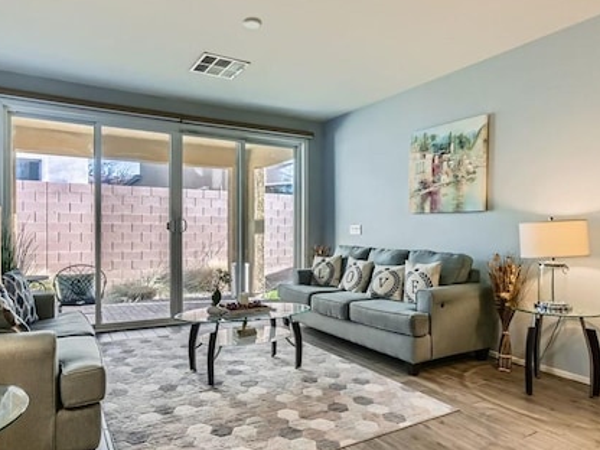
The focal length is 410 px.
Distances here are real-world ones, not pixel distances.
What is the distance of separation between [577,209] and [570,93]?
898 millimetres

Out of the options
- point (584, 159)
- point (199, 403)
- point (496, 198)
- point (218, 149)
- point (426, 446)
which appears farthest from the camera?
point (218, 149)

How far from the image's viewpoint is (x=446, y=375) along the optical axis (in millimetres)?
3289

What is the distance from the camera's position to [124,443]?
210 cm

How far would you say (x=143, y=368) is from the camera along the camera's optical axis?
3.21 metres

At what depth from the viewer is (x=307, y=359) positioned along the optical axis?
3.55m

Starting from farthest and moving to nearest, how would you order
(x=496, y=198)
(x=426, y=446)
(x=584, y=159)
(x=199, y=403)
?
(x=496, y=198) > (x=584, y=159) > (x=199, y=403) > (x=426, y=446)

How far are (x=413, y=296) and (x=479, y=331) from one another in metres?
0.62

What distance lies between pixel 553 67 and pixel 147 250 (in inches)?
168

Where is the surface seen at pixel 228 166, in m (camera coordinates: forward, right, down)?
(5.36, -0.94, -0.76)

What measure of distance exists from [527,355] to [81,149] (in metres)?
4.54

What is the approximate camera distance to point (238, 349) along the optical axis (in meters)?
3.79

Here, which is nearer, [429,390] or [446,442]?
[446,442]

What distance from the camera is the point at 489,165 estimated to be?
3.91 metres

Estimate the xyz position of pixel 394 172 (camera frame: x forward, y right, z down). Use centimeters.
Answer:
(489, 108, -61)

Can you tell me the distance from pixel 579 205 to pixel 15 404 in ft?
12.2

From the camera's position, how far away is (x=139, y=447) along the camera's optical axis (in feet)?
6.75

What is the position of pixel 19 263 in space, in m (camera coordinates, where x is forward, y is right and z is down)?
(3.96, -2.82, 0.39)

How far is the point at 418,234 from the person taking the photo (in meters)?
4.60

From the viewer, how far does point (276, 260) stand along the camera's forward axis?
578 centimetres

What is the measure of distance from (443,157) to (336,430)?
2.95 meters

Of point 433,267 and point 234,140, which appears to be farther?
point 234,140

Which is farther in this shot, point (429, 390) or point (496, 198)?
point (496, 198)
